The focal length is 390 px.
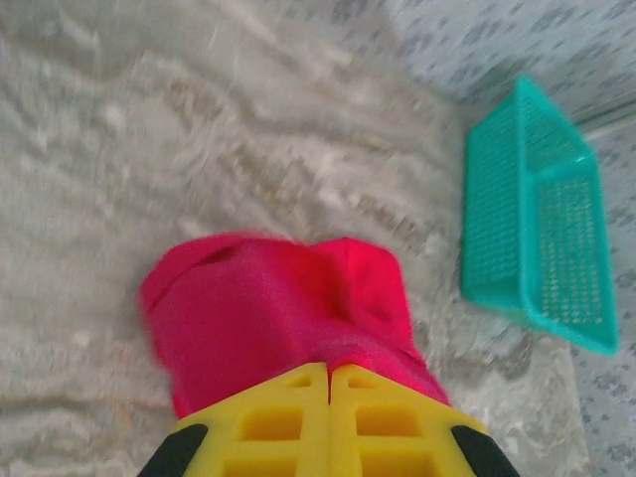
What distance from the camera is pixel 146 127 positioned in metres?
0.32

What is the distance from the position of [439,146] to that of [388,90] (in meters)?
0.12

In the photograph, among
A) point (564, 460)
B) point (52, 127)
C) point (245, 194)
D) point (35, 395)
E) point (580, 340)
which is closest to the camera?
point (35, 395)

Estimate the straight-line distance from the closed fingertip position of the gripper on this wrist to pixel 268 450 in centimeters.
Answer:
3.6

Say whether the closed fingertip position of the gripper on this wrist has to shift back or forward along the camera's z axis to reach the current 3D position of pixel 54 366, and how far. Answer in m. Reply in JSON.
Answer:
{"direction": "forward", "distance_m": 0.158}

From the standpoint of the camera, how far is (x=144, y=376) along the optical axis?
0.921 ft

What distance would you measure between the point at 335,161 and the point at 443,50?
256 mm

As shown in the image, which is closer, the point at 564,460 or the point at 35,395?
the point at 35,395

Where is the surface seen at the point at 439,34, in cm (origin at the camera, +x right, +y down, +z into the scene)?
(15.4, -27.1, 51.1)

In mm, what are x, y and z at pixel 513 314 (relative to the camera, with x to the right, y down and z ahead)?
(248, 98, 506)

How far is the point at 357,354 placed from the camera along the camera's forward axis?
0.09m

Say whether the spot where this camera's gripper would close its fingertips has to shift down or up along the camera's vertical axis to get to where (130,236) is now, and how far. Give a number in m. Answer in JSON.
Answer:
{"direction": "up", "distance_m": 0.037}

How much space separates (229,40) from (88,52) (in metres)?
0.13

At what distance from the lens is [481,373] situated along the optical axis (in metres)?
0.52

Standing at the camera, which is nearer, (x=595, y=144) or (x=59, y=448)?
(x=59, y=448)

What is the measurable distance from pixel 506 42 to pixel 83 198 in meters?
0.55

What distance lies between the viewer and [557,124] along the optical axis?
60.2 centimetres

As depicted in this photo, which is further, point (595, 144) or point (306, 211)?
point (595, 144)

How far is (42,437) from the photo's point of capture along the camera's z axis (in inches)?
9.45

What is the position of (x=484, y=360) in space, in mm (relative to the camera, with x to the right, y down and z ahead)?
(220, 165, 528)

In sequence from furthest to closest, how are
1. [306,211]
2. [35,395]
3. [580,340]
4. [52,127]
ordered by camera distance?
1. [580,340]
2. [306,211]
3. [52,127]
4. [35,395]

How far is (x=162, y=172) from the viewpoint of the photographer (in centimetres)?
32.0

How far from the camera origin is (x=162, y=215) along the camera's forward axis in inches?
12.30

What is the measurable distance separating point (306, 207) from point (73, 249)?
210 mm

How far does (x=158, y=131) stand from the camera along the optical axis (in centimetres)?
32.5

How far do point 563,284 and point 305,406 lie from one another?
0.67m

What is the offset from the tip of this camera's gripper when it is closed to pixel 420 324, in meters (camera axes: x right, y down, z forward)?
(0.116, 0.067, 0.374)
